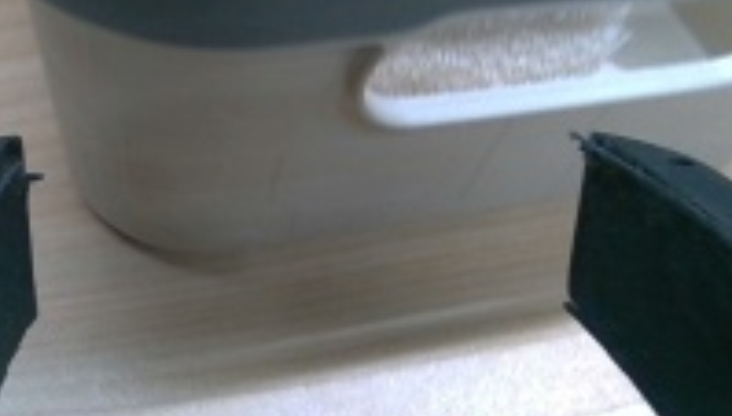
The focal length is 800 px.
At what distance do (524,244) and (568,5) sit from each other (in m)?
0.084

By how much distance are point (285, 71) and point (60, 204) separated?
80mm

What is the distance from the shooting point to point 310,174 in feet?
0.498

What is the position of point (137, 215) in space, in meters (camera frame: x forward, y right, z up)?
(0.159, -0.047, -0.002)

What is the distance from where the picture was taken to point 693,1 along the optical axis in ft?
0.794

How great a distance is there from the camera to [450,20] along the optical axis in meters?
0.114

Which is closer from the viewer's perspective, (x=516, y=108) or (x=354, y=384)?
(x=516, y=108)

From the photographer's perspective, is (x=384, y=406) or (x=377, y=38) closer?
(x=377, y=38)

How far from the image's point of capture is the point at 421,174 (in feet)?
0.533

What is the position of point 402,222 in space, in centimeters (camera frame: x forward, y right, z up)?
(18.4, 0.7, -0.3)

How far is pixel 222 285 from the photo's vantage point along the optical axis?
172 mm

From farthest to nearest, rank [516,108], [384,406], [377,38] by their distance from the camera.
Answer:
[384,406]
[516,108]
[377,38]

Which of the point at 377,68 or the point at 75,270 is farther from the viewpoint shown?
the point at 75,270

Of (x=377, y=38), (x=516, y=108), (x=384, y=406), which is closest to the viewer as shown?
(x=377, y=38)

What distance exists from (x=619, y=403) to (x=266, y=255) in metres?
0.079

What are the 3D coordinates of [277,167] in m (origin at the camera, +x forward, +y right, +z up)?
(0.146, -0.016, 0.007)

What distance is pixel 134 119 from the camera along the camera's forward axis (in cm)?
12.9

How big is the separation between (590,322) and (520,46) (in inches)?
2.28

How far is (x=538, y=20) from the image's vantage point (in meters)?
0.142

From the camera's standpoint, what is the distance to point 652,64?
0.774 ft

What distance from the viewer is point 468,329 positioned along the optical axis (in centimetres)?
18.1

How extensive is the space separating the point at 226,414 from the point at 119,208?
4.6cm
